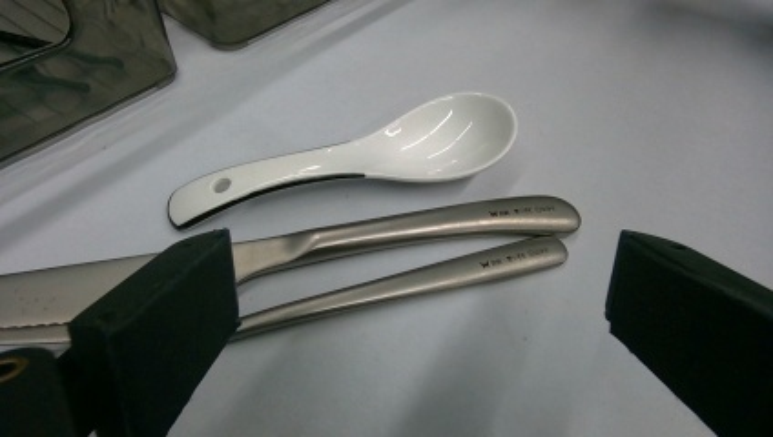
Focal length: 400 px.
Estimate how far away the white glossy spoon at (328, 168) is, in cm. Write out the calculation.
True size: about 13.5 cm
Edge pixels: (169, 208), (517, 121)
Size in the image = sqrt((517 - 169)^2 + (208 - 121)^2) = 359 px
Distance = focal length * true size / size in the image = 400 * 13.5 / 359 = 15.0 cm
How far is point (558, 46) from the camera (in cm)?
24.7
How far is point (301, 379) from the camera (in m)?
0.11
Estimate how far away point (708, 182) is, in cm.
19.0
